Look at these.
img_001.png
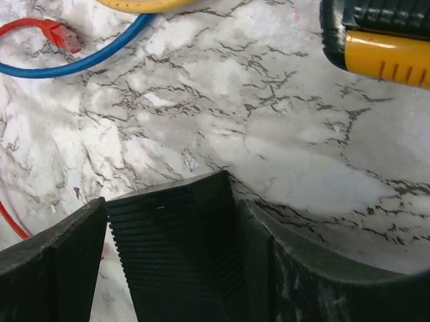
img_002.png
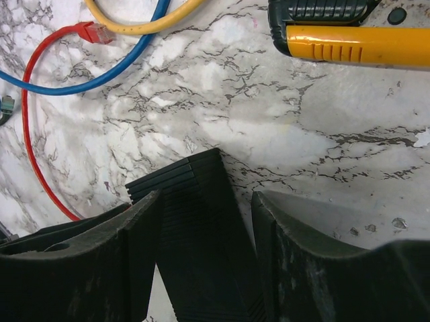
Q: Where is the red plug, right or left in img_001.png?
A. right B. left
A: B. left
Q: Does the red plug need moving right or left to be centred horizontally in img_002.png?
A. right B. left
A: A. right
